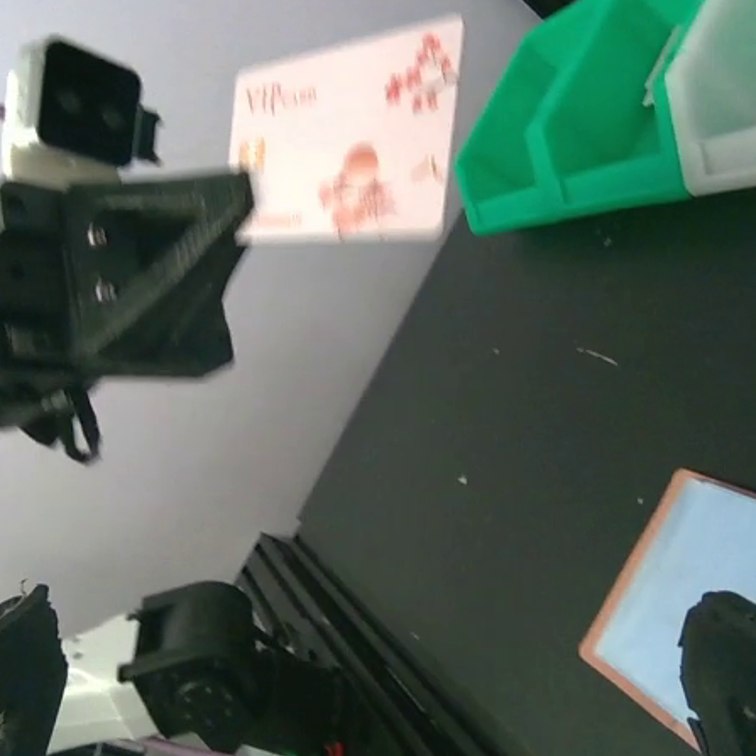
**Question:** Need depth of the green bin from the camera. [centimeters] Digits only.
**Answer:** 47.4

**Question:** Would you mind estimating how wide the card at (344,131) is, in centimeters? Digits only.
**Answer:** 5.5

**Question:** please estimate depth for the card at (344,131)
[centimeters] Digits only.
**Answer:** 18.3

